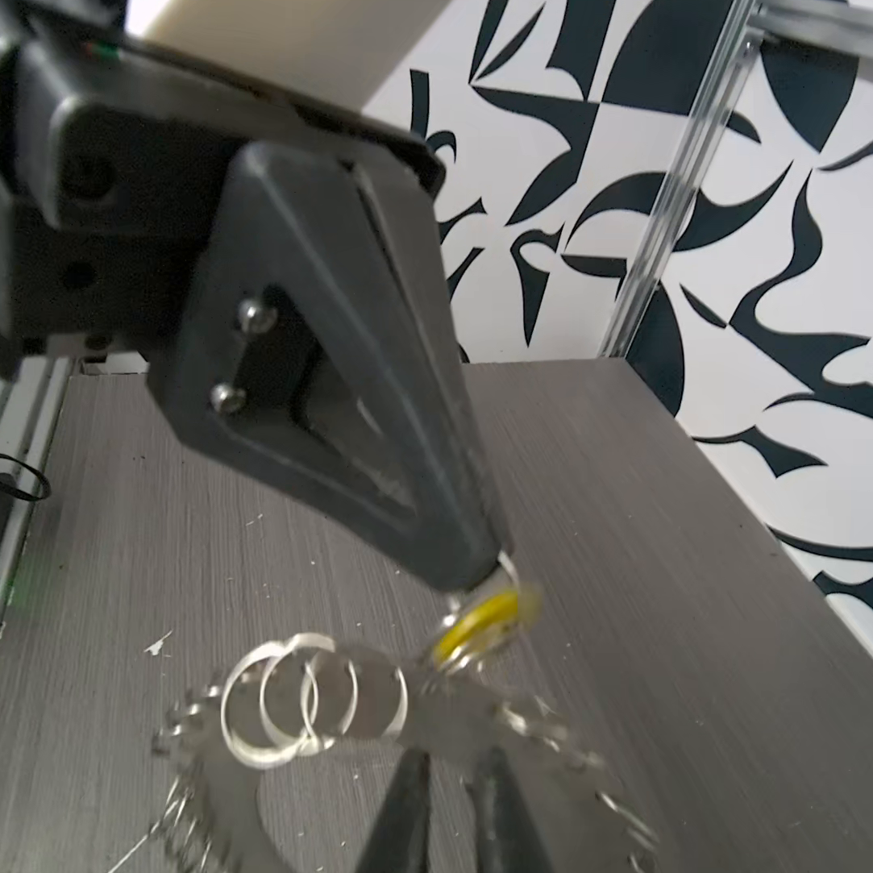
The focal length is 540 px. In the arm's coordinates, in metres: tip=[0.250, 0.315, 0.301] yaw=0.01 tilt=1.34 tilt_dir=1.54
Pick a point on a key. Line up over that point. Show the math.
Key: at (484, 633)
Spot straight below the gripper: below the picture
Offset right in the picture: about 0.005 m
Offset up in the picture: about 0.021 m
Picture right, in the arm's axes = (cos(yaw), sin(yaw)) = (cos(0.01), sin(0.01)) = (1.000, 0.010)
Picture up, in the arm's axes = (-sin(yaw), cos(yaw)) = (-0.010, 1.000)
Move = offset right * picture right + offset up * picture up = 0.005 * (1.000, 0.010) + 0.021 * (-0.010, 1.000) = (0.005, 0.021) m
New position = tip + move = (0.250, 0.315) + (0.005, 0.021) = (0.255, 0.336) m
Length of the move = sqrt(0.005^2 + 0.021^2) = 0.022 m
Lined up already (within 0.02 m)? 0.022 >= 0.02, so no
